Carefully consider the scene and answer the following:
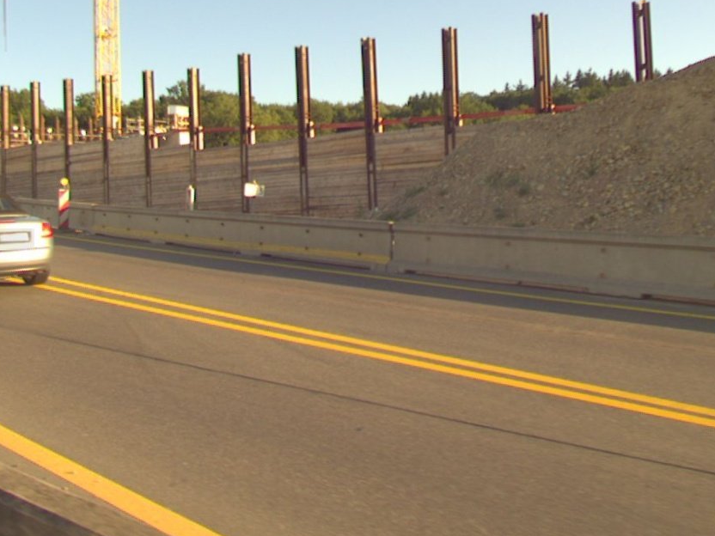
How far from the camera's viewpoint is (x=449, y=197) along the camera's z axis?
1925 centimetres

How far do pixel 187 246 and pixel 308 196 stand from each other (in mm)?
11696

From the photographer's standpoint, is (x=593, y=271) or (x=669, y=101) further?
(x=669, y=101)

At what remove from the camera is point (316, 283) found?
12.5m

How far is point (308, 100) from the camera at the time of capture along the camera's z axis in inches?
1185

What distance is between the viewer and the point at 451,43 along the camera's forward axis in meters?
26.1

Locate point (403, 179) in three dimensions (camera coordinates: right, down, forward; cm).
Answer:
(146, -275, 2744)

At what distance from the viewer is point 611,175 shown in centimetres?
1698

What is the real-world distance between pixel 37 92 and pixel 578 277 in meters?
37.2

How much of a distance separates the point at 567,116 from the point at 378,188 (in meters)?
9.26

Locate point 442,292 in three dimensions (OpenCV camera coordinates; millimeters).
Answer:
(1153, 309, 11832)

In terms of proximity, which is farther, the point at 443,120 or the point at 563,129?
the point at 443,120

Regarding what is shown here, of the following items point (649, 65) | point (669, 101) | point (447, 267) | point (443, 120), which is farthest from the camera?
point (443, 120)

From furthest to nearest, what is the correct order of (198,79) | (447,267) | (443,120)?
(198,79) → (443,120) → (447,267)

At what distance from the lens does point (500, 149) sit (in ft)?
65.0

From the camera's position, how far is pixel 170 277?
44.1ft

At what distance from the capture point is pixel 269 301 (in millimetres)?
10887

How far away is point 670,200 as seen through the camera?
606 inches

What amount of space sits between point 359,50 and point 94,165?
1631cm

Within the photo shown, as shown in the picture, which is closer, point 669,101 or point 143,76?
point 669,101

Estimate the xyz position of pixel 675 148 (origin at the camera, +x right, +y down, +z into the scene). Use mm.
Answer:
(6196, -2268, 16580)

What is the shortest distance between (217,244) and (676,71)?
11520 mm

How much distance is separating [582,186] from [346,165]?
12943mm
